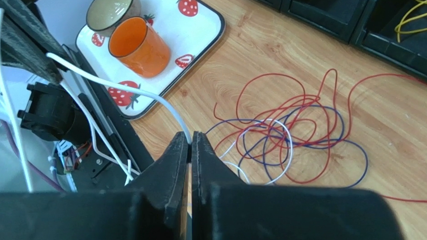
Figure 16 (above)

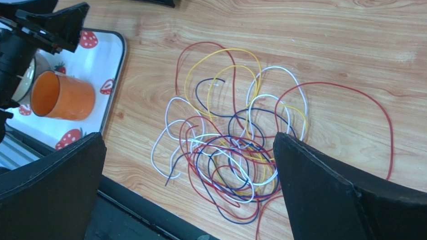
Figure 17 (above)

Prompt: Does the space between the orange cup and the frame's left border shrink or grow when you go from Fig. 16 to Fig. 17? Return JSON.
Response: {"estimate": "shrink"}

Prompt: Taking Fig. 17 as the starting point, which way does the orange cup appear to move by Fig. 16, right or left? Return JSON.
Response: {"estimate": "right"}

